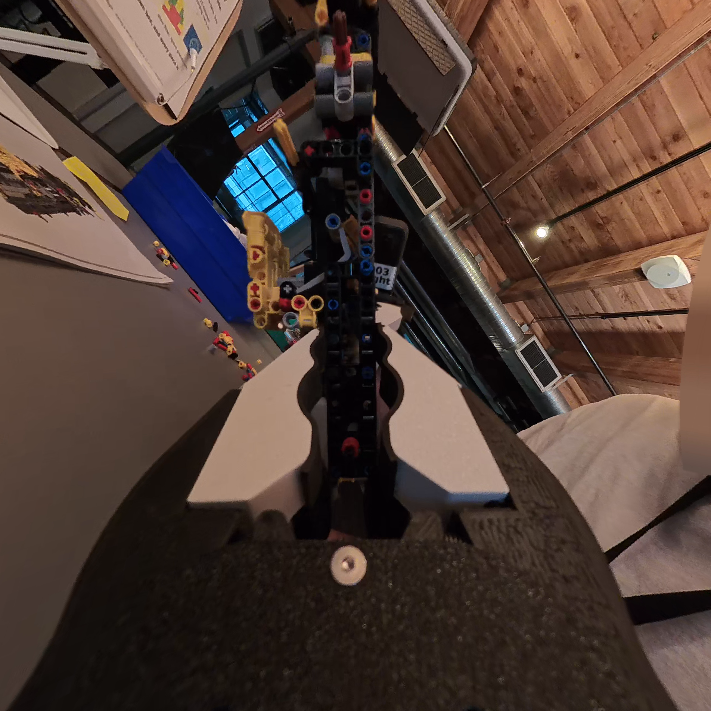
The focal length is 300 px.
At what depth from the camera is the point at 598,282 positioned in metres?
2.739

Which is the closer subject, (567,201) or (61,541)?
(61,541)

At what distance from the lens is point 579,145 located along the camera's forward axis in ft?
8.211

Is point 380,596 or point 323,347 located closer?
point 380,596

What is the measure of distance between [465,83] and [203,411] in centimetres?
82.4

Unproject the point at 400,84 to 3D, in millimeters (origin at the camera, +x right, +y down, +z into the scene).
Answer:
(112, -679, 756)

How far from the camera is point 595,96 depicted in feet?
6.098

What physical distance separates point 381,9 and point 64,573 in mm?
972

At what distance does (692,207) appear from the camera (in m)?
2.164

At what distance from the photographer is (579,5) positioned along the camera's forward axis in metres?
1.971

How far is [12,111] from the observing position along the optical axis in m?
0.318

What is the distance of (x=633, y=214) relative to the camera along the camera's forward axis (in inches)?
98.88

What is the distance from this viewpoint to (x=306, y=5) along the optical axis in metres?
3.655

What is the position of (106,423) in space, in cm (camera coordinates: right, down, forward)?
(-13.2, 3.6, 15.8)

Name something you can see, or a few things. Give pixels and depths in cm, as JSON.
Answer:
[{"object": "model", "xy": [347, 238], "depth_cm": 13.4}, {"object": "wooden ceiling", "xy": [578, 114], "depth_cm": 199.1}, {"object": "table", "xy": [74, 385], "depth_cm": 15.6}, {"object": "grey-and-red joint", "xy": [343, 81], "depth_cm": 11.8}, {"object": "yellow block", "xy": [268, 269], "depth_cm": 14.4}]

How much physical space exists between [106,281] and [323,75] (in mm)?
248

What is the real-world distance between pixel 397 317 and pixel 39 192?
1.056 ft

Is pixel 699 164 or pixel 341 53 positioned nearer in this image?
pixel 341 53
